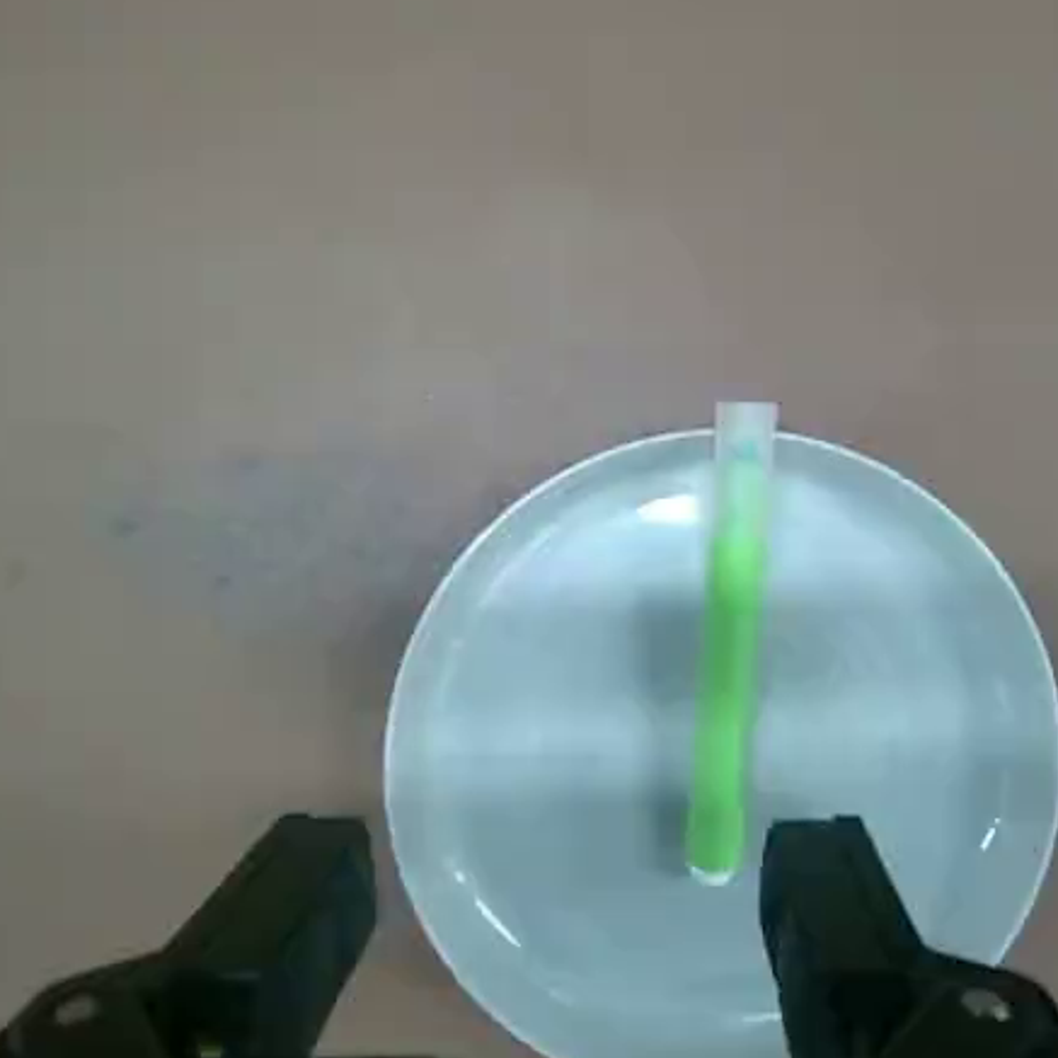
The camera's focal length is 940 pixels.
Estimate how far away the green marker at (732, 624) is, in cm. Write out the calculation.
True size ≈ 13.1 cm
Edge pixels: (713, 885), (749, 402)
Size in the image = √((749 − 713)² + (885 − 402)²) = 484 px
Distance = focal length × true size / size in the image = 940 × 13.1 / 484 = 25.4 cm
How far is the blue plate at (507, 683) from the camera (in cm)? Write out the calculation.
True size ≈ 18.6 cm
Edge pixels: (430, 943), (1005, 571)
Size in the image = √((1005 − 430)² + (943 − 571)²) = 685 px
Distance = focal length × true size / size in the image = 940 × 18.6 / 685 = 25.5 cm
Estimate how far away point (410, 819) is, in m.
0.256
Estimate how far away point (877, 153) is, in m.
0.268
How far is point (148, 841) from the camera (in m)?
0.265
